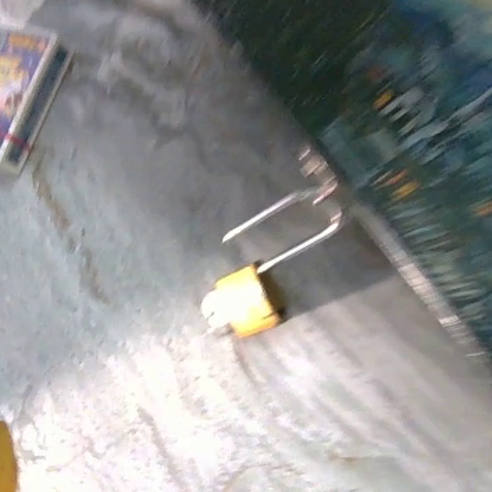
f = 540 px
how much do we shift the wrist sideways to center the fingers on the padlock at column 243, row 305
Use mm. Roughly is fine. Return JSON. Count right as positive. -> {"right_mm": -6}
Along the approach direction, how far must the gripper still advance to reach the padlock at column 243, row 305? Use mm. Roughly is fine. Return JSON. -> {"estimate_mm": 136}
